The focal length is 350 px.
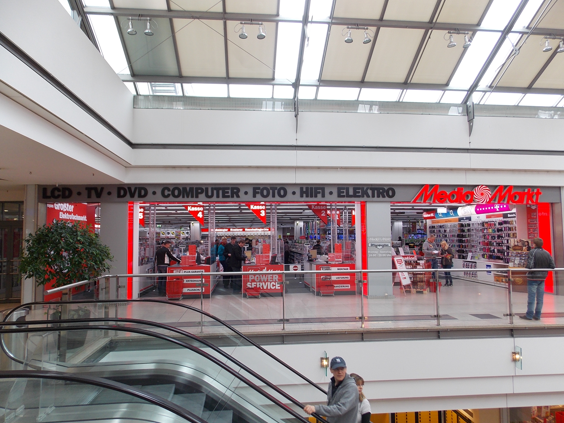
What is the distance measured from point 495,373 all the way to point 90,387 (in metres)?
6.93

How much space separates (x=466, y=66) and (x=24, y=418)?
454 inches

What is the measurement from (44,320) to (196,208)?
22.7ft

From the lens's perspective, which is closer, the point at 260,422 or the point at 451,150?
the point at 260,422

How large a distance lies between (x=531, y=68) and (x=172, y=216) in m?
16.6

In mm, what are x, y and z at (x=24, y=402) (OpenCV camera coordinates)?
(-1906, 1414, 2580)

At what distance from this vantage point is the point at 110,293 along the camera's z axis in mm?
6614

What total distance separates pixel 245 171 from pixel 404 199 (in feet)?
15.2

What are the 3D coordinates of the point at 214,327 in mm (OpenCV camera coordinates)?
(-1148, 1975, 5937)

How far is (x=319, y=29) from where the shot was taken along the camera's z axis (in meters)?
8.87

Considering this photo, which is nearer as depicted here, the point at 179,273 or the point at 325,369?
the point at 325,369

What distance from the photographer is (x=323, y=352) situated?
6.30m

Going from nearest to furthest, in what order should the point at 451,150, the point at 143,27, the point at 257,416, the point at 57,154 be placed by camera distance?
the point at 257,416 → the point at 57,154 → the point at 143,27 → the point at 451,150

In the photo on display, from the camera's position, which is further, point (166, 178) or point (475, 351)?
point (166, 178)

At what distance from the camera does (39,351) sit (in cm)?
368

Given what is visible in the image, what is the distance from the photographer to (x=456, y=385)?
21.5ft

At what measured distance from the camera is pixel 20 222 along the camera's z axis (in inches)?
373

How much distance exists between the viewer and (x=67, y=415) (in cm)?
264

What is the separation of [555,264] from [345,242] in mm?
6227

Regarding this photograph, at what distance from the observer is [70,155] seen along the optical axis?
6211mm

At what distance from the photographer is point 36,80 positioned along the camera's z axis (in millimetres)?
4698

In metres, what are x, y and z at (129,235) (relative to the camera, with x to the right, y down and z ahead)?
(-4.15, 0.64, 9.51)

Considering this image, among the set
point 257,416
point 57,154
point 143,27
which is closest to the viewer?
point 257,416
